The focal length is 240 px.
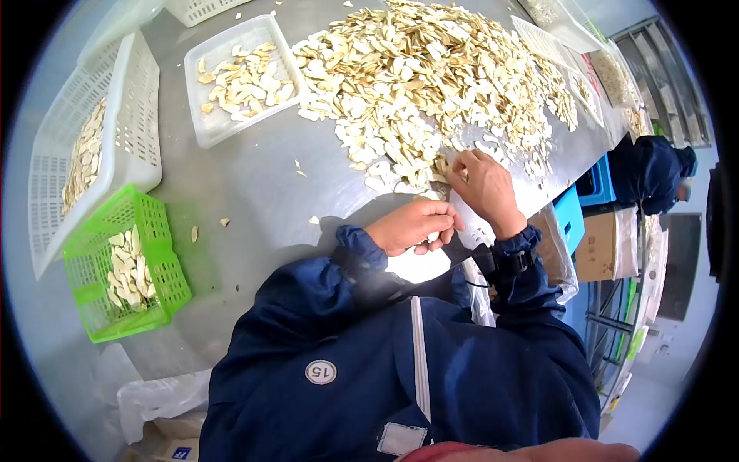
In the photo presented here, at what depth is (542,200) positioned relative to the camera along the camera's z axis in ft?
1.451

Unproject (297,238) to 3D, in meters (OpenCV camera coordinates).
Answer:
(-0.102, 0.024, 0.359)

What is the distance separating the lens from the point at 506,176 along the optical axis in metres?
0.311

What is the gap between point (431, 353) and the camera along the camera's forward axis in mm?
195

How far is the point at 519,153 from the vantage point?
430mm

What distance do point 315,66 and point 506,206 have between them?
380 millimetres

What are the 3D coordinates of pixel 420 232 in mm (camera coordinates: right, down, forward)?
(76, 13, 311)

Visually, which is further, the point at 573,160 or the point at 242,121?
the point at 573,160

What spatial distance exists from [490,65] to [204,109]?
55.5 cm

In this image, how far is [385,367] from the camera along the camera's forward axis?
18.8 centimetres

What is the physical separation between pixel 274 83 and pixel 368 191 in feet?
0.827

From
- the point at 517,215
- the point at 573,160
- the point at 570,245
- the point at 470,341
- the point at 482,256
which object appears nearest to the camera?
the point at 470,341

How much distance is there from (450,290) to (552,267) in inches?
19.91

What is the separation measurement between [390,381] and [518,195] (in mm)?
444

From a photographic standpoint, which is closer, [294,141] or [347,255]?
[347,255]

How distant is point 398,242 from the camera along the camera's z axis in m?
0.317

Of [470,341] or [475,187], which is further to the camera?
[475,187]

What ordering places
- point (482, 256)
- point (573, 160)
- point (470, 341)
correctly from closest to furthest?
1. point (470, 341)
2. point (482, 256)
3. point (573, 160)

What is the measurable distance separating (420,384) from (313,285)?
17.3 centimetres

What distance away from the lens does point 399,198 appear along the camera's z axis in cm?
38.7

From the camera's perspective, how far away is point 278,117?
1.158 feet

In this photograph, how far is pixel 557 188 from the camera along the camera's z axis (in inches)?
17.94

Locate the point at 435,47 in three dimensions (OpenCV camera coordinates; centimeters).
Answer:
(12.6, -30.7, 31.6)
